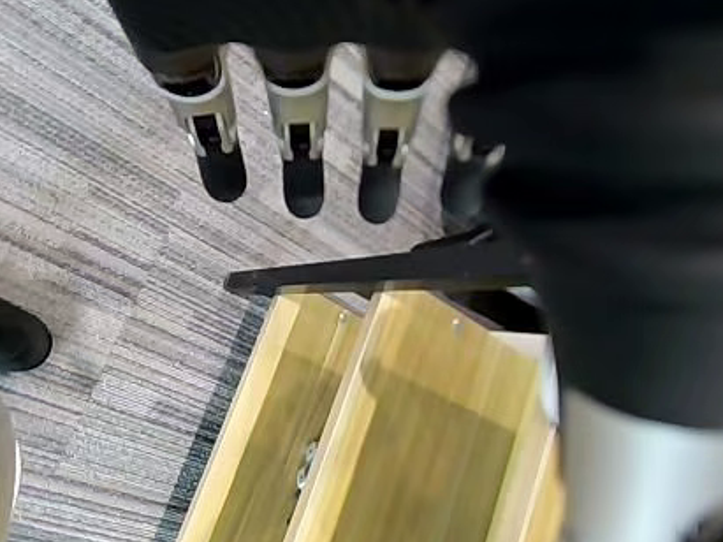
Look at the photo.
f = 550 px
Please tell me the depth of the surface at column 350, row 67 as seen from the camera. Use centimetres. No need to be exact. It's about 76 centimetres away.
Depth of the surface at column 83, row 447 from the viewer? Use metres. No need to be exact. Roughly 0.58 metres from the viewpoint.
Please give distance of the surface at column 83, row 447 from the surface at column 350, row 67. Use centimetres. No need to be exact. Roughly 57 centimetres in a straight line.
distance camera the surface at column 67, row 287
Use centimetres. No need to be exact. Maybe 58 centimetres.
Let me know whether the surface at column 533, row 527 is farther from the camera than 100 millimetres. yes
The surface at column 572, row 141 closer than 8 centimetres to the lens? yes
